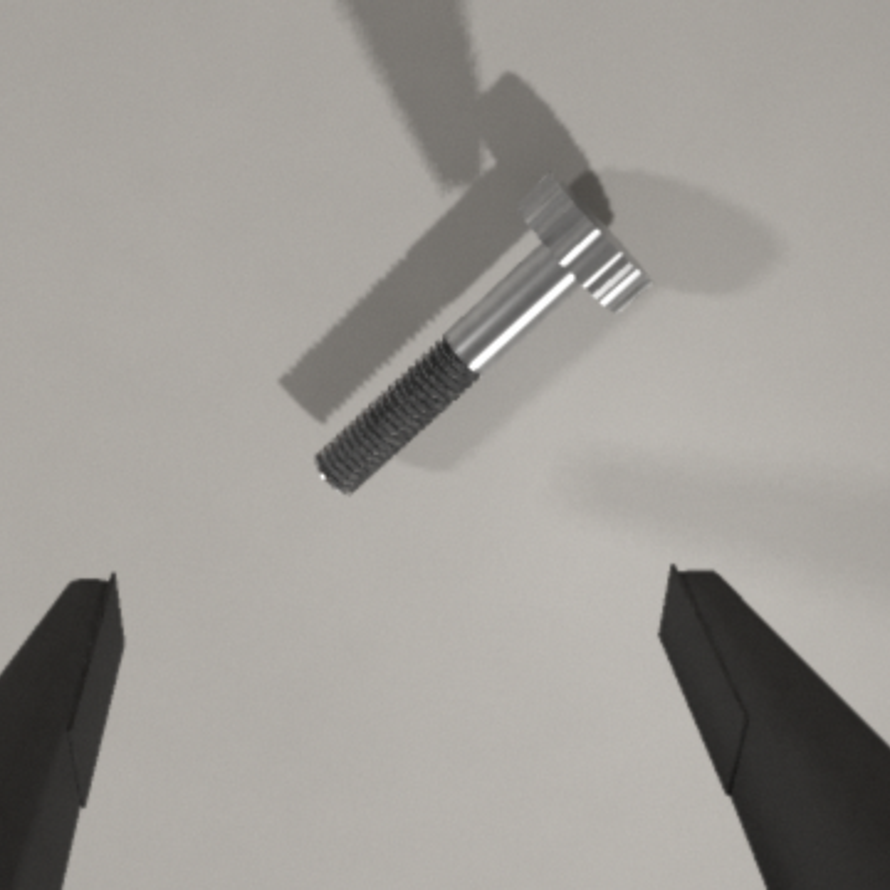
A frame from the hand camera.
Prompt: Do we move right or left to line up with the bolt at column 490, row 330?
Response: right

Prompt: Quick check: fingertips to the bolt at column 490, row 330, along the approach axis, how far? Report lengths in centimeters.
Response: about 5.1 cm

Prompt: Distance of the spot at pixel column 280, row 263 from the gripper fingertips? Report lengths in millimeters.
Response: about 80 mm

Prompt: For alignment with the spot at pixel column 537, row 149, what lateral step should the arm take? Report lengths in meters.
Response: 0.031 m to the right

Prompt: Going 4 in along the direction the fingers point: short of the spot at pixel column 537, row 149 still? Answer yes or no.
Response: no

